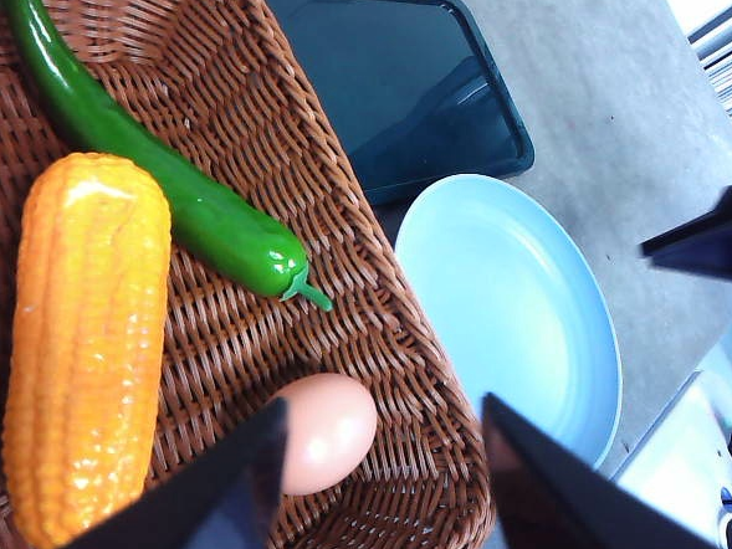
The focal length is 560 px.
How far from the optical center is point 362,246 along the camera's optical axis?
25.4cm

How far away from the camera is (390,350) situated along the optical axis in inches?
10.03

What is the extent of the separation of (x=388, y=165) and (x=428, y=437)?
182 mm

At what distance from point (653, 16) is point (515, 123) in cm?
49.0

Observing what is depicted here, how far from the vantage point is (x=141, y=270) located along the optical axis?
0.647 feet

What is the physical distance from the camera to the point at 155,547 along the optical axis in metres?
0.072

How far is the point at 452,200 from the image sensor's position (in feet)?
1.224

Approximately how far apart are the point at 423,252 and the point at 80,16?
0.215 m

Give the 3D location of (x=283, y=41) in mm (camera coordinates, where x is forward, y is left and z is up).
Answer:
(262, 37, 107)

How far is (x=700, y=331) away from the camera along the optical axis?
53.4 cm

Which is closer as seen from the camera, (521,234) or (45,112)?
(45,112)

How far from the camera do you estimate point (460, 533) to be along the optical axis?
22.7cm

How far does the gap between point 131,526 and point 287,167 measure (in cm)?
20.4

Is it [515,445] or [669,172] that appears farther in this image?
[669,172]

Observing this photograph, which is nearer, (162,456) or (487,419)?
(487,419)

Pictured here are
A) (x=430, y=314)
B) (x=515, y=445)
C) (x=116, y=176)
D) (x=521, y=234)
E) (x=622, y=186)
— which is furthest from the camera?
(x=622, y=186)

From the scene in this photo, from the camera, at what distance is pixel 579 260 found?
40.6 cm

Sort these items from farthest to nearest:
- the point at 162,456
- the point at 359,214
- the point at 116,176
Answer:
the point at 359,214, the point at 162,456, the point at 116,176

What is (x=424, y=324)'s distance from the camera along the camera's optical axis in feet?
0.828

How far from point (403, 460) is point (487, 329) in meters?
0.135

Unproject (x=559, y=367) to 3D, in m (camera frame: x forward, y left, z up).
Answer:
(0.395, -0.137, -0.066)

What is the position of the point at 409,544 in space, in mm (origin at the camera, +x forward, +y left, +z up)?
(228, -18, -109)

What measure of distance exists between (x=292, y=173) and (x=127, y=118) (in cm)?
7.1
